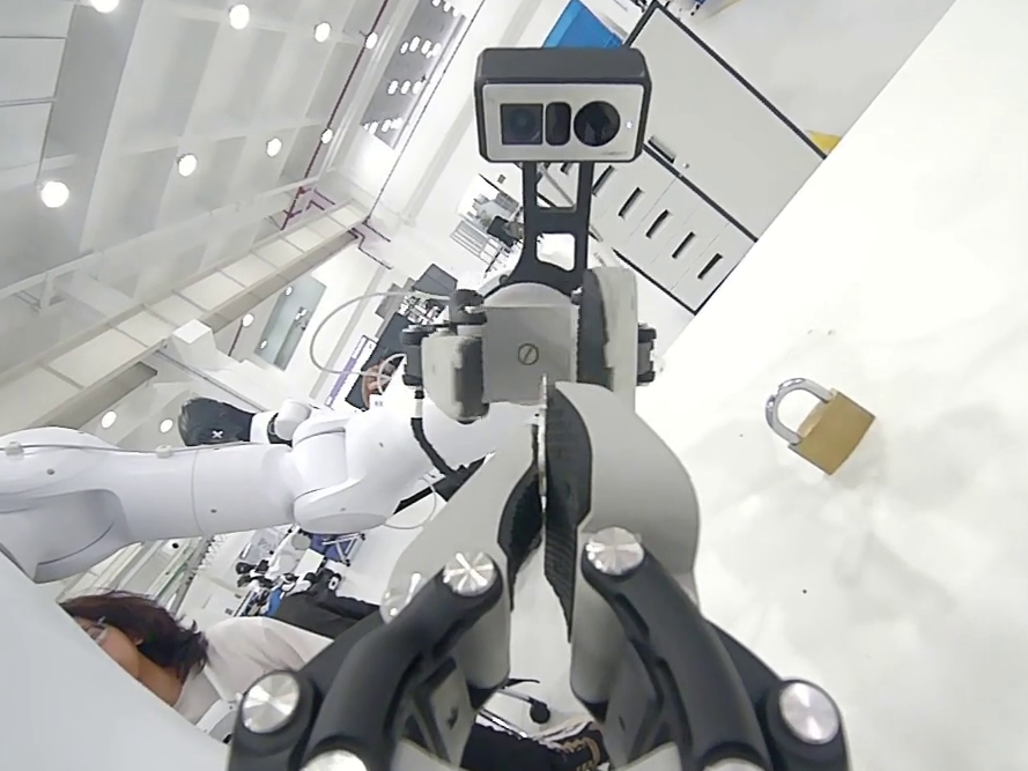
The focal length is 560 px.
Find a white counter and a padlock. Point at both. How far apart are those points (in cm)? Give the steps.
White counter: at (1019, 280), depth ≈ 27.5 cm
Padlock: at (829, 432), depth ≈ 32.1 cm
Offset in the image plane ≈ 11.1 cm
Depth offset = 32.1 - 27.5 = 4.6 cm
Total distance = √(offset in the image plane² + depth offset²) = √(11.1² + 4.6²) = 12.0 cm
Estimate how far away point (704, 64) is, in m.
1.911
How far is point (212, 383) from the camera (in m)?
4.944
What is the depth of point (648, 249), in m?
2.253
